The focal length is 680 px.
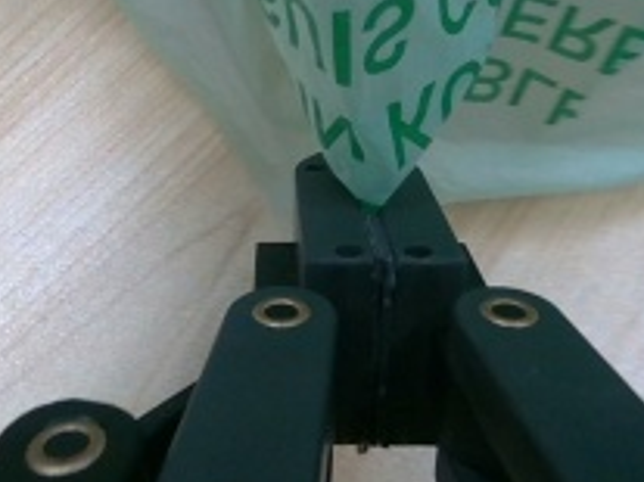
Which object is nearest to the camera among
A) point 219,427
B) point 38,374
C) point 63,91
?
point 219,427

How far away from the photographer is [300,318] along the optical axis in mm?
74

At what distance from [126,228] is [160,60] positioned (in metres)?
0.04

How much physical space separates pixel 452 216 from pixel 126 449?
0.08 meters

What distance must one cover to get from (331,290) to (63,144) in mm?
79

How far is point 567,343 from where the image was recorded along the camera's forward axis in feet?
0.23

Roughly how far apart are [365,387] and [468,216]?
48 mm

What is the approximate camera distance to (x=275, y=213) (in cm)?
13.0

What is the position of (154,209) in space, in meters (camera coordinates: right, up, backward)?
(-0.032, 0.006, -0.128)

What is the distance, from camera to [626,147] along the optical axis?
0.14 metres

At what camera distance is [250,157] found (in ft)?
0.43

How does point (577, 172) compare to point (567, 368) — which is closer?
point (567, 368)

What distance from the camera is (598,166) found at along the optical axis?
0.13m

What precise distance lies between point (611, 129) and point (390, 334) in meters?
0.08

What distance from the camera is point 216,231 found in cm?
12.7

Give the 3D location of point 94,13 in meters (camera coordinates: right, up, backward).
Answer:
(-0.051, 0.051, -0.147)

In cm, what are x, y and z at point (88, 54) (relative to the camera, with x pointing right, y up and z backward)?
(-5.1, 4.0, -14.2)

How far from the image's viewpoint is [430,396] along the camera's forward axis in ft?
0.28

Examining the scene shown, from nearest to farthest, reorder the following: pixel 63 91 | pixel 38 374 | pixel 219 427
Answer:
pixel 219 427, pixel 38 374, pixel 63 91

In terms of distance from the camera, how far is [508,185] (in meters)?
0.12

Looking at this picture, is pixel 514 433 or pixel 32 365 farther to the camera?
pixel 32 365

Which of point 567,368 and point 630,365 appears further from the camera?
point 630,365

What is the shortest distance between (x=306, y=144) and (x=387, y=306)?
0.165ft
